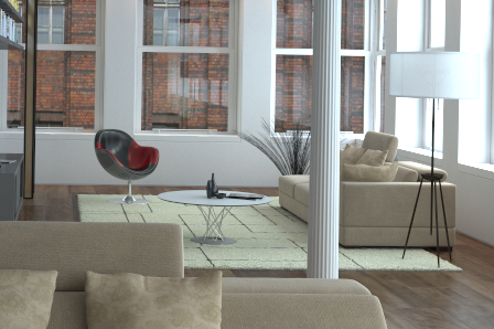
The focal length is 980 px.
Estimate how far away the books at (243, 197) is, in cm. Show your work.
Edges: (225, 195), (265, 198)
Physical span ≈ 35.7 cm
Span in pixels = sqrt((265 - 225)^2 + (198 - 195)^2) = 40 px
Distance from the camera = focal length * physical span / span in pixels = 980 * 35.7 / 40 = 874.6 cm
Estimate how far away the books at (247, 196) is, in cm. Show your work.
Edges: (228, 194), (262, 197)
Physical span ≈ 31.4 cm
Span in pixels = sqrt((262 - 228)^2 + (197 - 194)^2) = 34 px
Distance from the camera = focal length * physical span / span in pixels = 980 * 31.4 / 34 = 905.1 cm
